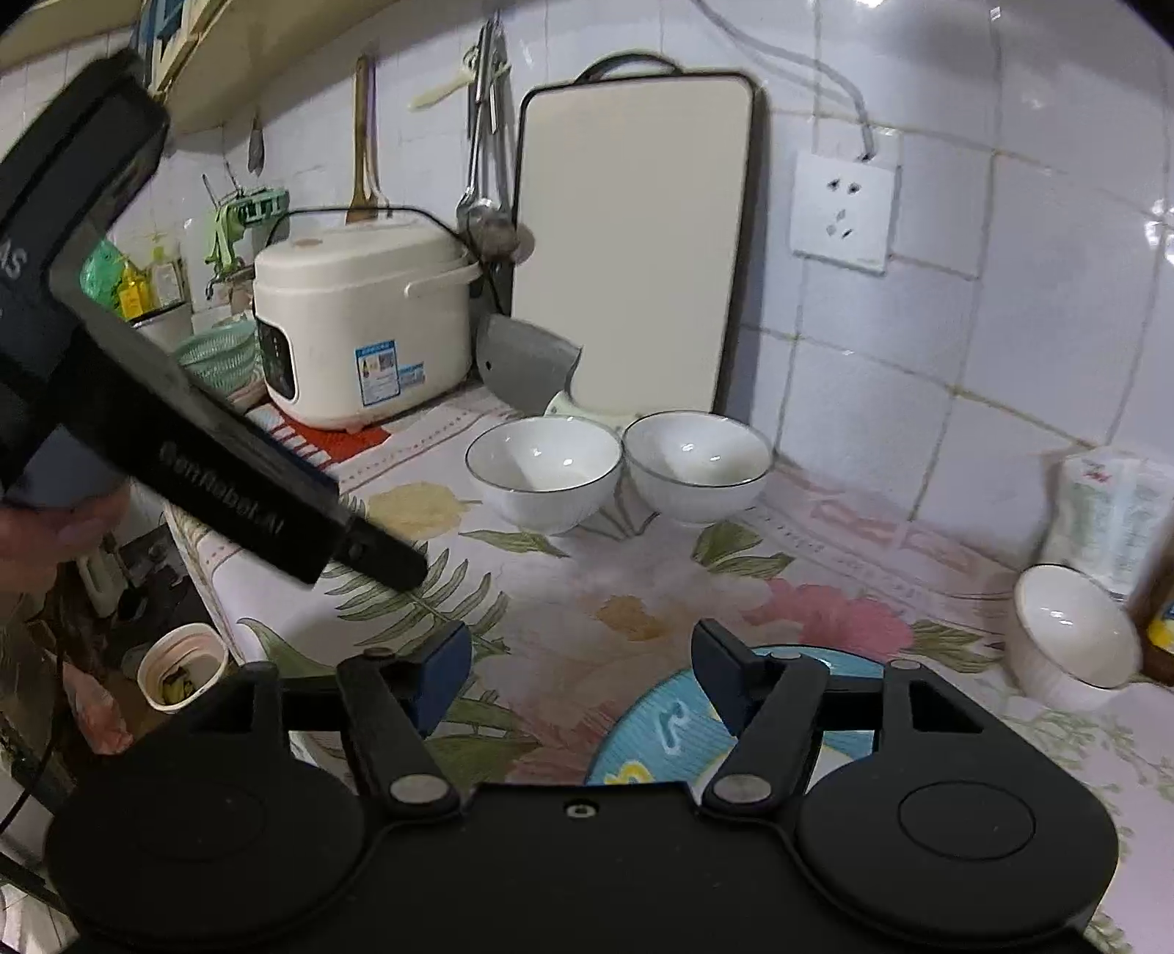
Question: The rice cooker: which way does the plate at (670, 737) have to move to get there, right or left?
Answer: left

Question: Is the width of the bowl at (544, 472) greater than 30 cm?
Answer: no

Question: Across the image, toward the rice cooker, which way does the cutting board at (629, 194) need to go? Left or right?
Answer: left

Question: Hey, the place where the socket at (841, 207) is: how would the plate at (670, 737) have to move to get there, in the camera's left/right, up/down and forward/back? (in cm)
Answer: right by 16.9, then up by 35.0, then forward by 11.5

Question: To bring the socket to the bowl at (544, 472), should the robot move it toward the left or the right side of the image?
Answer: left

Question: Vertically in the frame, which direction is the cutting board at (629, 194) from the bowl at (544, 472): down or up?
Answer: up

